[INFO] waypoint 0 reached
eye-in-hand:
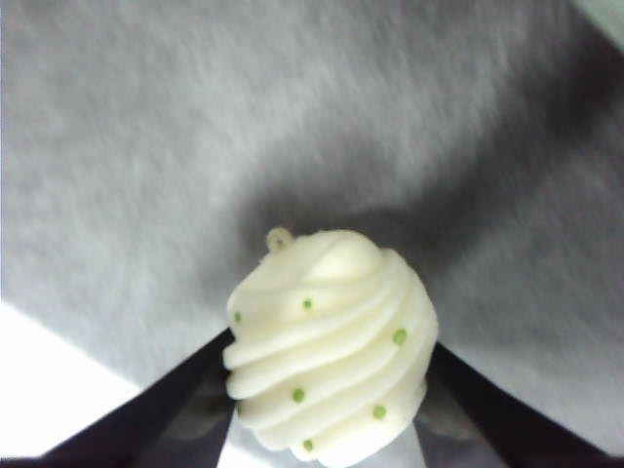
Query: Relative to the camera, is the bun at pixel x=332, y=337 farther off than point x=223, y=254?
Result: nope
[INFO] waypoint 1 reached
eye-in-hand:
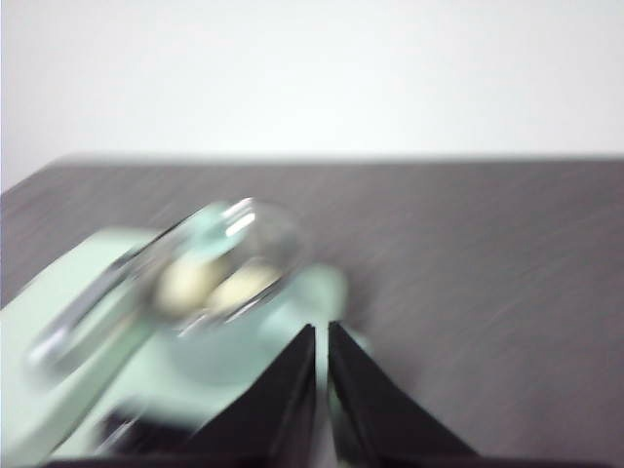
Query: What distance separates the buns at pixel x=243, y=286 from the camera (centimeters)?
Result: ~39.2 centimeters
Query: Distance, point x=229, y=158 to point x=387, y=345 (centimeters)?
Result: ~58.7 centimeters
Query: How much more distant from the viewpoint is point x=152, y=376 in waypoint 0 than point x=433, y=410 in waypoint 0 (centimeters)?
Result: ~4.1 centimeters
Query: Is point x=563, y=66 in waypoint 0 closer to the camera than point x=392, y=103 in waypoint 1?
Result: yep
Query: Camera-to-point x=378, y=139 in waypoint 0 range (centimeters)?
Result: ~10.4 centimeters
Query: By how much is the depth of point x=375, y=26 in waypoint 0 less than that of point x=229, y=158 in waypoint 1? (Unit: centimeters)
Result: 82.1 centimeters
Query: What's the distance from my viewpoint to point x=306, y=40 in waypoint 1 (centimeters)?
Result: ~73.6 centimeters
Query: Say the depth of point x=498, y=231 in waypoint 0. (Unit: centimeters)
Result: ~11.0 centimeters
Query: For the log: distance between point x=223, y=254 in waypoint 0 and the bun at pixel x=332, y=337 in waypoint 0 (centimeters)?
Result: ~4.4 centimeters
